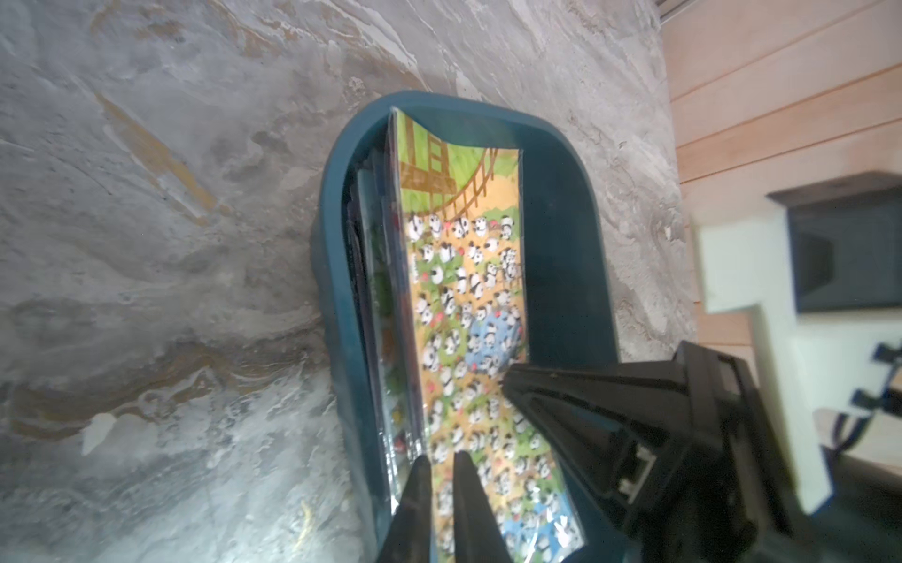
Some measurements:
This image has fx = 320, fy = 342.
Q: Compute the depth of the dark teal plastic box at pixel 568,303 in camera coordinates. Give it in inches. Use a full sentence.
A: From the viewpoint of this photo, the dark teal plastic box at pixel 568,303 is 7.7 inches away.
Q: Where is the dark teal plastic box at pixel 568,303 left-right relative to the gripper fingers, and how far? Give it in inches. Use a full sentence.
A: Measured sideways from the fingers, the position of the dark teal plastic box at pixel 568,303 is 3.1 inches right.
